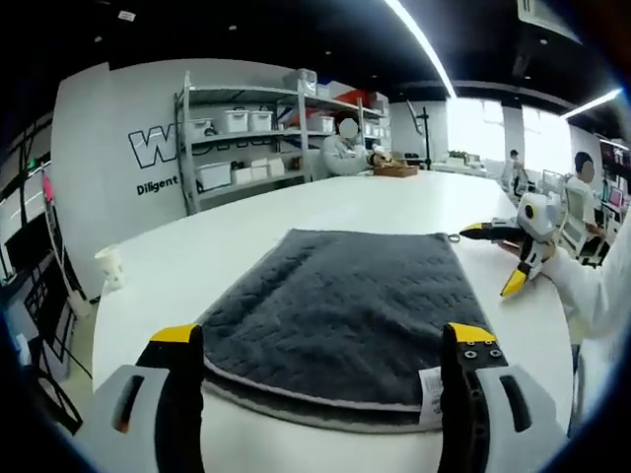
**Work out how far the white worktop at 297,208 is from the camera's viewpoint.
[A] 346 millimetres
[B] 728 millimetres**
B

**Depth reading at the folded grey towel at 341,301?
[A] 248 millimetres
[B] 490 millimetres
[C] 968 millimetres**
A

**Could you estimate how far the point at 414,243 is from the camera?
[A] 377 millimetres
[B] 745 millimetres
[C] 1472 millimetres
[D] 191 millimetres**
A

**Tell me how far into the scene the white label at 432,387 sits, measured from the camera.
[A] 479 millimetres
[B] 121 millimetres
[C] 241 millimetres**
B

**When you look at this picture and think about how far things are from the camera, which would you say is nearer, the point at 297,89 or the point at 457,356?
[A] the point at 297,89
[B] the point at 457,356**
B

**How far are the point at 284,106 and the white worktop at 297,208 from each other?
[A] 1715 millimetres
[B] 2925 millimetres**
B

